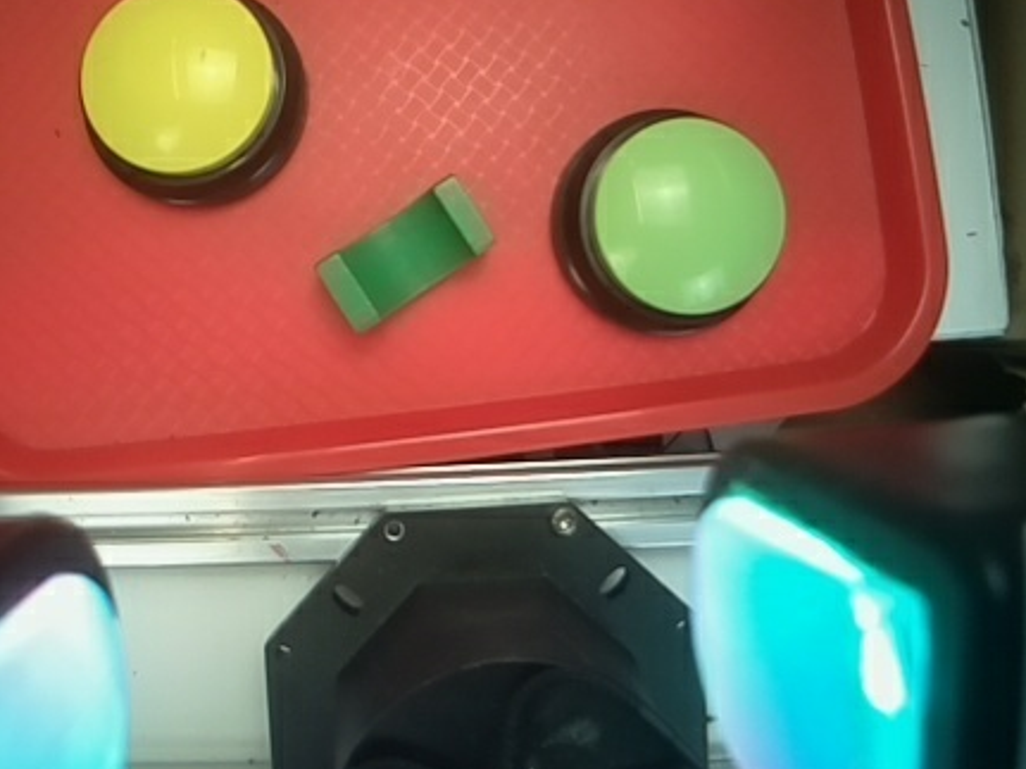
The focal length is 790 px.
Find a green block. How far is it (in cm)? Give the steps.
Pixel: (401, 255)
Edge pixels: (336, 303), (477, 209)
Size in pixels = √((477 - 336)² + (303 - 209)²) = 169 px
Real size ≈ 6.1 cm
Distance from the camera = focal length · real size / size in pixels = 790 · 6.1 / 169 = 28.5 cm
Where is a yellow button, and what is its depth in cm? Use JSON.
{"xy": [182, 82], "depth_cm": 27.9}
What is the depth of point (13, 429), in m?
0.301
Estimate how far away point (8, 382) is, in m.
0.303
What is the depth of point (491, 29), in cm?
31.6
